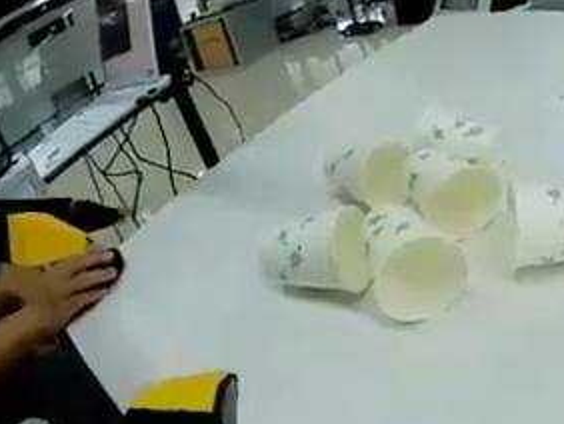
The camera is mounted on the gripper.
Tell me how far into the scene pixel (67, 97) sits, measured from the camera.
Close to 208.8 in.
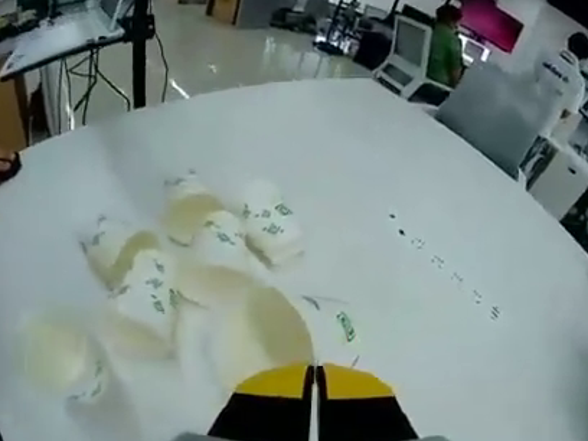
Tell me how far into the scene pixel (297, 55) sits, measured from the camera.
Close to 136.7 in.
